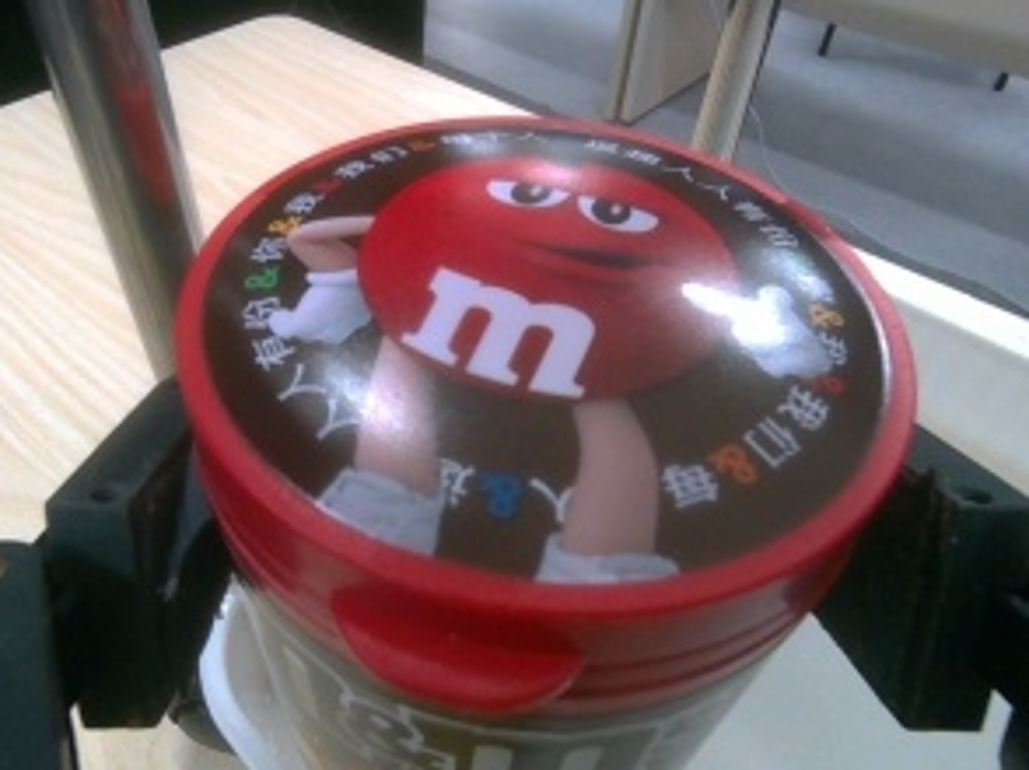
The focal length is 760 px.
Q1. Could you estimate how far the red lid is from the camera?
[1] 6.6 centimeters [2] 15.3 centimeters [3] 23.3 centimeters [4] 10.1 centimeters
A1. [1]

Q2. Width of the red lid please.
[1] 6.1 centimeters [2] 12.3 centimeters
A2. [1]

